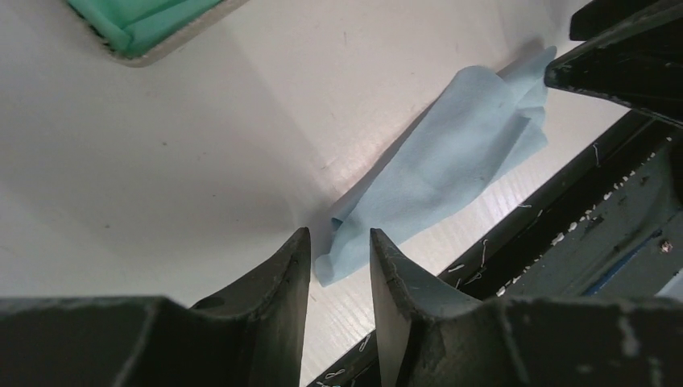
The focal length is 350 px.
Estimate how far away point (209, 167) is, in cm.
13.8
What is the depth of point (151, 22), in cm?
11.4
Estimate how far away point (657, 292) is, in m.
0.28
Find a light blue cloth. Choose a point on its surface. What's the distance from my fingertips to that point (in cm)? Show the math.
Where the fingertips would meet: at (339, 237), depth ≈ 14.9 cm
Light blue cloth: at (478, 135), depth ≈ 18.0 cm
Ahead = object depth − fingertip depth = 18.0 − 14.9 = 3.1 cm
Right of the fingertips ≈ 7.2 cm
Down from the fingertips ≈ -4.9 cm
Straight-line distance = √(ahead² + right² + down²) = √(3.1² + 7.2² + (-4.9)²) = 9.2 cm
